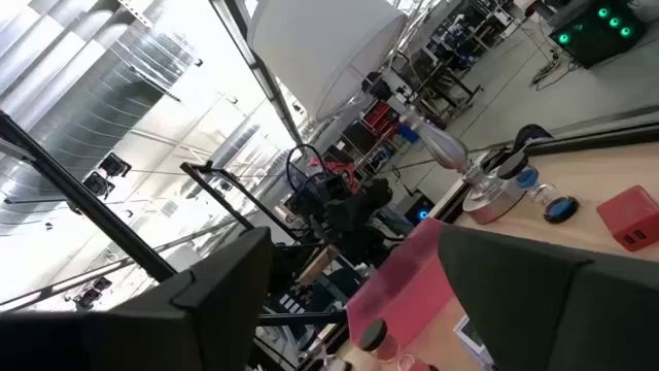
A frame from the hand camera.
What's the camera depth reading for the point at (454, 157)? 0.62 meters
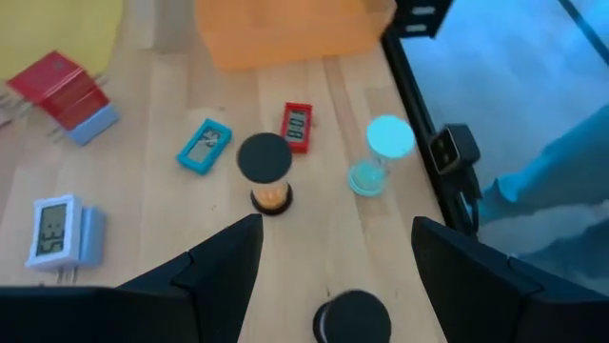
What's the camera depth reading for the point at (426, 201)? 0.36 meters
